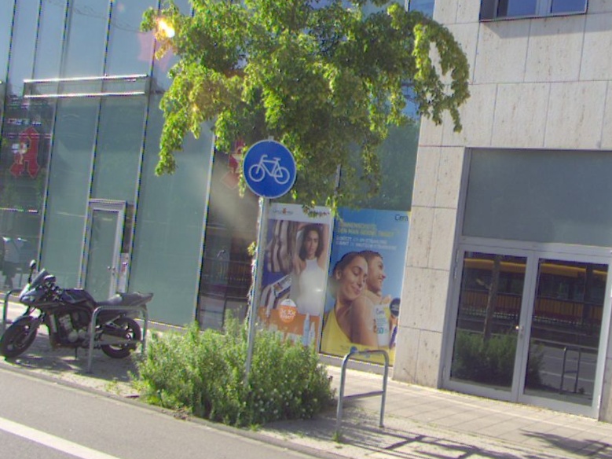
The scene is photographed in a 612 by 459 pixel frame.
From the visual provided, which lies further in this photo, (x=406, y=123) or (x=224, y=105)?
(x=406, y=123)

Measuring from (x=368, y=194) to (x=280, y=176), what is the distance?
1.36 meters

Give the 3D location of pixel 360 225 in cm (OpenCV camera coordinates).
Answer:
(94, -6, 1294)

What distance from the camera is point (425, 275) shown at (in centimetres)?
1180

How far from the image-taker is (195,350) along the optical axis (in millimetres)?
9035

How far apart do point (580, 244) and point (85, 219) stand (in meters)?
10.9

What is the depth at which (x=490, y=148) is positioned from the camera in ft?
37.3

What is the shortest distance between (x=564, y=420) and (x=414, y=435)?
264 centimetres

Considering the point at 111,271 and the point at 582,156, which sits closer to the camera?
the point at 582,156

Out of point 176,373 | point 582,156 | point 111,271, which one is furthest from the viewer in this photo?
point 111,271

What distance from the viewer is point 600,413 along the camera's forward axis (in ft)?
32.5

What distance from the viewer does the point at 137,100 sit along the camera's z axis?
55.0 feet

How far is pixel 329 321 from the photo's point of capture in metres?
13.1

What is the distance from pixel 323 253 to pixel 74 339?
14.0 feet

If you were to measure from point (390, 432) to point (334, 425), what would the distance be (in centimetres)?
65

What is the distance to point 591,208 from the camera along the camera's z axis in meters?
10.4

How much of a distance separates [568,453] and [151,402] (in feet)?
15.3

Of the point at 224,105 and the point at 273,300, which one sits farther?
the point at 273,300

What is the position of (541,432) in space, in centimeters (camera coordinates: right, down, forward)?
(280, 231, 879)

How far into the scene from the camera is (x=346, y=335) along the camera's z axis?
12.9m

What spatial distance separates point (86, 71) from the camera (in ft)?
58.8

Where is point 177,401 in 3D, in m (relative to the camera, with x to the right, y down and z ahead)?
(-1.39, 1.83, 8.66)

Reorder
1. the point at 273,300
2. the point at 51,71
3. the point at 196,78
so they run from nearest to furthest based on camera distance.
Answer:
the point at 196,78 < the point at 273,300 < the point at 51,71
